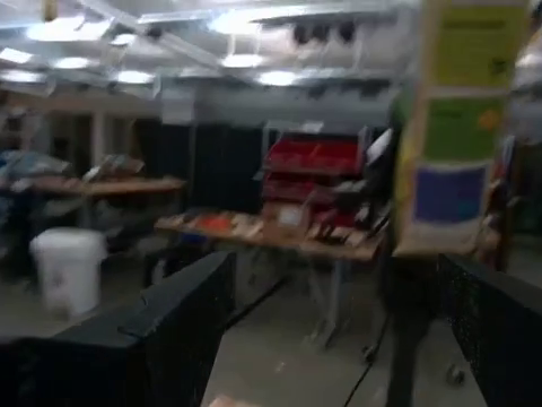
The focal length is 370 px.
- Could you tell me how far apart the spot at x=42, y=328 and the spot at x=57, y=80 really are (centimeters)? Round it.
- Around 363 centimeters.
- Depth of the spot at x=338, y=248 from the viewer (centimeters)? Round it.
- The spot at x=338, y=248 sits about 262 centimeters away.
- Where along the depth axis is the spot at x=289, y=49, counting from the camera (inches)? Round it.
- That's 172 inches.
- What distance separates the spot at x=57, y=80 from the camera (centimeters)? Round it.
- Depth: 519 centimeters.
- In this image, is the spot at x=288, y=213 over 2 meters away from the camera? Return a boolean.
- True
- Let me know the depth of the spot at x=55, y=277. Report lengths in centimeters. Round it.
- The spot at x=55, y=277 sits about 305 centimeters away.
